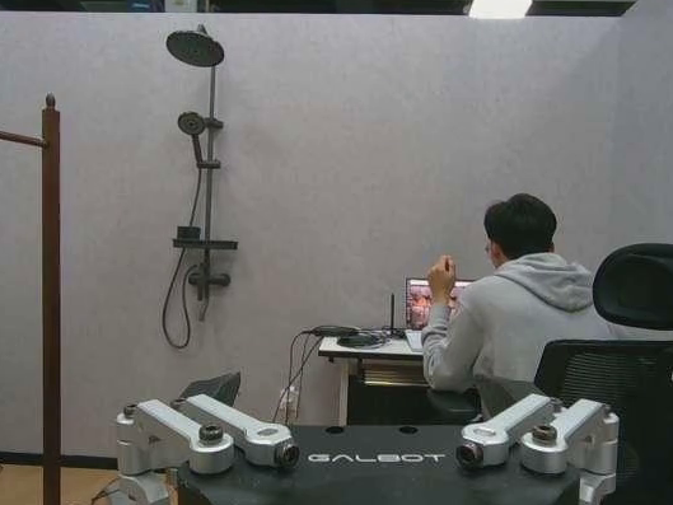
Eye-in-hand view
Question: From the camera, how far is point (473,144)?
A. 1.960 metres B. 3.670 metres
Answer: A

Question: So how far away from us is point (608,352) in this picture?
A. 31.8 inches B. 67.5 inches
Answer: A

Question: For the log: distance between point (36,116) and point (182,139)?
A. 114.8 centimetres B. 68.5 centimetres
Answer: B

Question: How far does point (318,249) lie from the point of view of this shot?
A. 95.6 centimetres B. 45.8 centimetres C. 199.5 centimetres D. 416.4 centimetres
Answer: C

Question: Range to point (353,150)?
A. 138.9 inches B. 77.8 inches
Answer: B

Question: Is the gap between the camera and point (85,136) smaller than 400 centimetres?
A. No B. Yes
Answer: B

